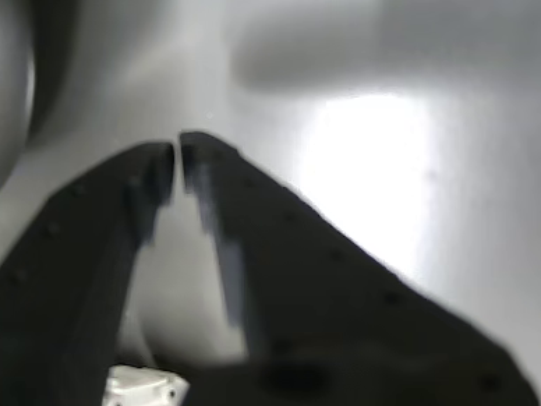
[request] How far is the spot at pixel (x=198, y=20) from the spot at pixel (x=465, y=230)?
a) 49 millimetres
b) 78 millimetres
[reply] b
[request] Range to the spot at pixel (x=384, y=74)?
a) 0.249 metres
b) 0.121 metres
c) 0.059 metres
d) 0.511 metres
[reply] b
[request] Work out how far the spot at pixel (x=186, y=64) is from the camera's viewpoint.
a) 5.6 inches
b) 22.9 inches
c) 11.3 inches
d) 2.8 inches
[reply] a
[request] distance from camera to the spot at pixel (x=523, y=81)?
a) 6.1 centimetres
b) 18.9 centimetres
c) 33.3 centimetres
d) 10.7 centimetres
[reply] d
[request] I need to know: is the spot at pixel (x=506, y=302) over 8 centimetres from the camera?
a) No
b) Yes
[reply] b
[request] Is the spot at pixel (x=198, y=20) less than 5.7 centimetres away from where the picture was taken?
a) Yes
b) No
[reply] b
